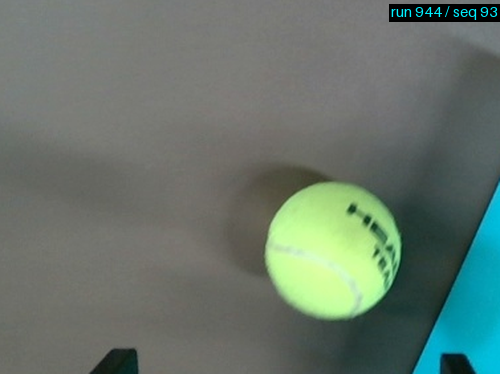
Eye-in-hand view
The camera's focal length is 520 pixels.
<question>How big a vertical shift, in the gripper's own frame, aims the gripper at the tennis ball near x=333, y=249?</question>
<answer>up 2.0 cm</answer>
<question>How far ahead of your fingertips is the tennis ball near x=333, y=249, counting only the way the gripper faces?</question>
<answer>about 6.7 cm</answer>
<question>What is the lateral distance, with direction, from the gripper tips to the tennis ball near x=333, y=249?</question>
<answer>right 1.4 cm</answer>
